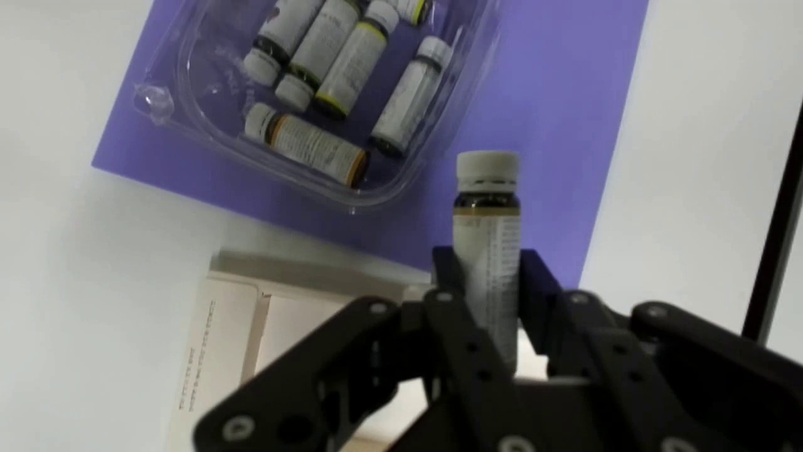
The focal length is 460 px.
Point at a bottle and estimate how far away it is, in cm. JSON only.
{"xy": [487, 248], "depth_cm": 15.6}
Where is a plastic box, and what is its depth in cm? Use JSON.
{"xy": [355, 200], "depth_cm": 30.7}
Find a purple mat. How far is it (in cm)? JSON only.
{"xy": [551, 101], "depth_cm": 32.3}
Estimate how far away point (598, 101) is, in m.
0.325
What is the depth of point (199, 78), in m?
0.307
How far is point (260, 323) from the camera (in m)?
0.283
